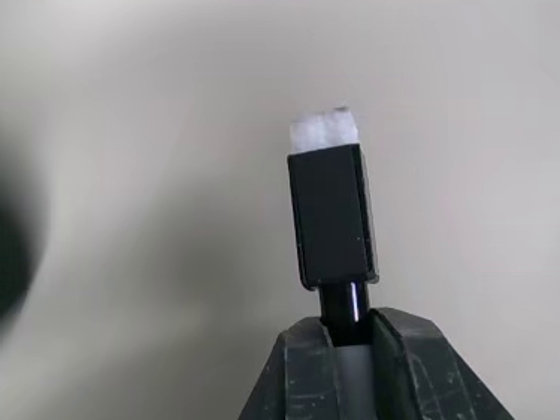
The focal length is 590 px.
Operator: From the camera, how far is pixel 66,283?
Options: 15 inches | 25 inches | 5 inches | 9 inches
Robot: 5 inches
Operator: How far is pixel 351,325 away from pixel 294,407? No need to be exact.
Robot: 1 inch.
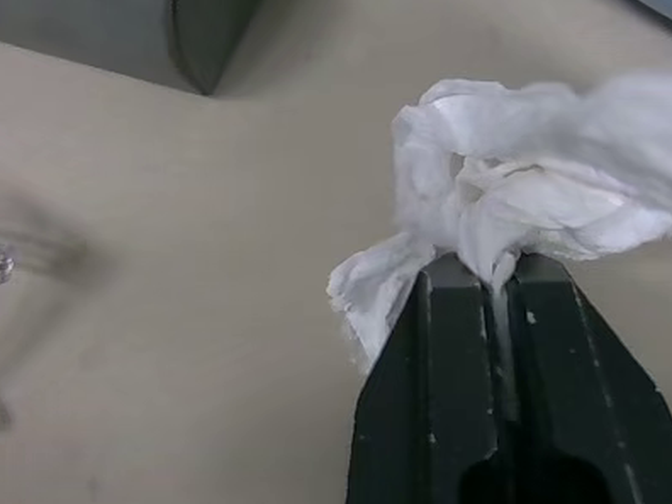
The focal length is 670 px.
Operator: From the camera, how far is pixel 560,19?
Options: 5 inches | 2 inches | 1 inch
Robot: 5 inches
